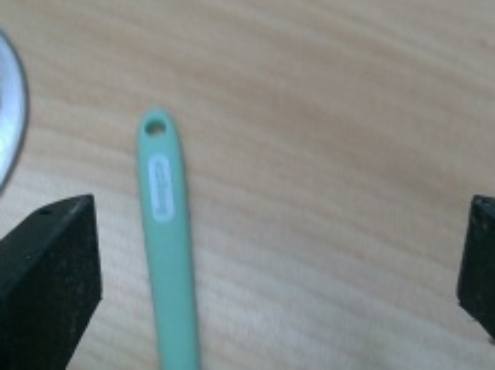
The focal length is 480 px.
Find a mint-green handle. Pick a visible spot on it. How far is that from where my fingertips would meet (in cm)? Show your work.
Where the fingertips would meet: at (277, 217), depth ≈ 11.2 cm
Mint-green handle: at (160, 176), depth ≈ 15.9 cm
Ahead = object depth − fingertip depth = 15.9 − 11.2 = 4.7 cm
Right of the fingertips ≈ -3.5 cm
Down from the fingertips ≈ -1.1 cm
Total distance = √(ahead² + right² + down²) = √(4.7² + (-3.5)² + (-1.1)²) = 6.0 cm
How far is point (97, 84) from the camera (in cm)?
18.4
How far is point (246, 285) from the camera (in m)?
0.149
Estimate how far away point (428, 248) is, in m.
0.154
